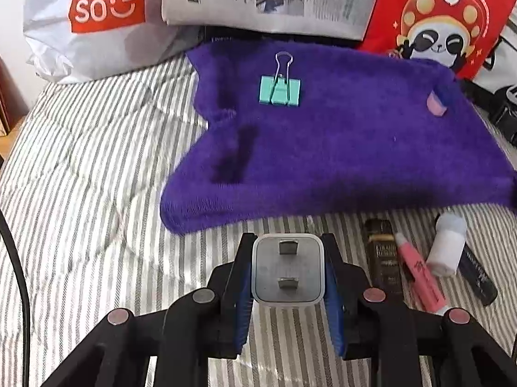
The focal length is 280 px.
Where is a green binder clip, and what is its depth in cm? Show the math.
Pixel: (280, 89)
Endpoints: (262, 76), (299, 80)
Size in pixels = √((299 − 262)² + (80 − 76)²) = 37 px
True size ≈ 3.9 cm
Depth = focal length × true size / size in pixels = 280 × 3.9 / 37 = 29.5 cm
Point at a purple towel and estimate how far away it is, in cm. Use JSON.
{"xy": [362, 143], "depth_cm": 27.9}
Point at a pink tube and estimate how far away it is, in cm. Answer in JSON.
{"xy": [431, 298], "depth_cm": 18.4}
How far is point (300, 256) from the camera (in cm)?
9.6
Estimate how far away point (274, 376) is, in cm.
14.8
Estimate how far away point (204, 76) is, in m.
0.262
